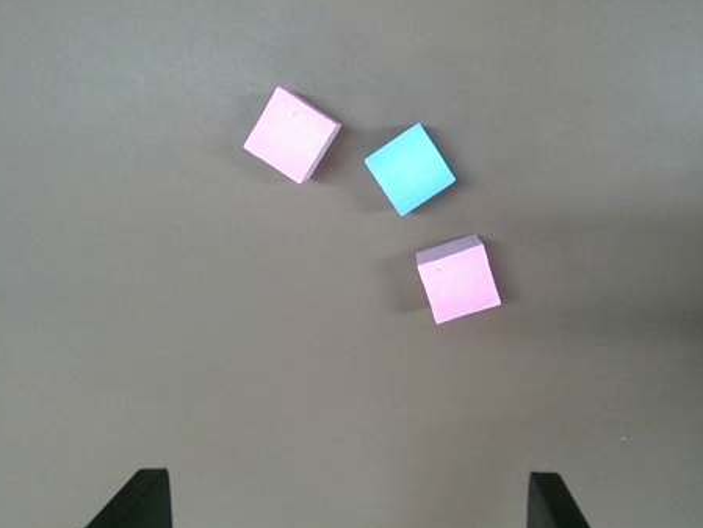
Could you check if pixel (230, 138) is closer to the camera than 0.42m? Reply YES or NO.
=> NO.
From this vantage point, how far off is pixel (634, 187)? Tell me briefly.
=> The camera is 0.579m from pixel (634, 187).
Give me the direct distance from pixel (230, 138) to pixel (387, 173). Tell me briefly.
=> They're about 0.168m apart.
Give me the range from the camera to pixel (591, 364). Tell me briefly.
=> I'd say 0.620m.
